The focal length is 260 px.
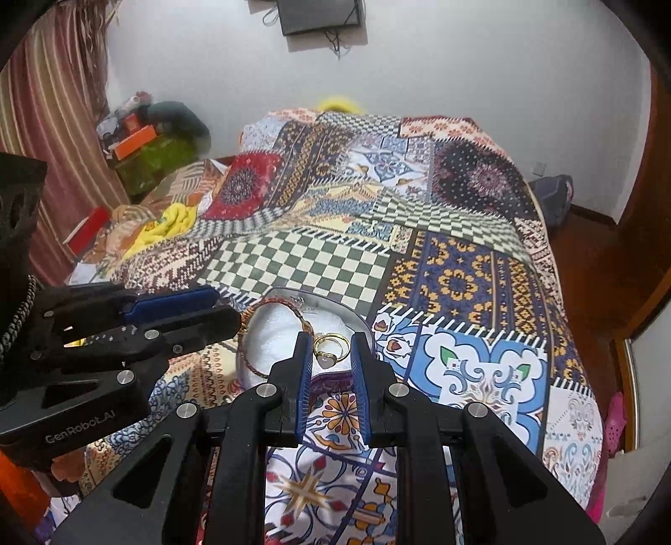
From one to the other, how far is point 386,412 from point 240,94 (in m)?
1.691

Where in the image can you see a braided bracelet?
(268, 306)

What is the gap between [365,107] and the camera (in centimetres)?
115.8

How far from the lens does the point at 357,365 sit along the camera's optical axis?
0.098 m

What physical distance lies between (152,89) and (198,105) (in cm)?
48.2

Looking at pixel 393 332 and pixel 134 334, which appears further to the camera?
pixel 393 332

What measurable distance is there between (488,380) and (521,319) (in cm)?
7.7

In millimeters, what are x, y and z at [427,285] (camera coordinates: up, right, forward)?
(-8, 97, 240)

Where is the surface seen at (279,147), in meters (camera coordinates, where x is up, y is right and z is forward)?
(0.319, -0.118, 0.575)

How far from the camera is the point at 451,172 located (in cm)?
50.9

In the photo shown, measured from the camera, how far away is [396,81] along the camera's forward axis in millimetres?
1001

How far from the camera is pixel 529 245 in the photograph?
34.6cm

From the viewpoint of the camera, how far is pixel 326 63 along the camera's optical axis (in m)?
0.999

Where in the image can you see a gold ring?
(329,351)

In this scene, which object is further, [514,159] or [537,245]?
[514,159]

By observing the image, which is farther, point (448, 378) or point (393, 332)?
point (393, 332)

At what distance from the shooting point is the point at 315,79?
1.083m

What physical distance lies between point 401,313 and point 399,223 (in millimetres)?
132

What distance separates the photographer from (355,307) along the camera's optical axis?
23.3 centimetres
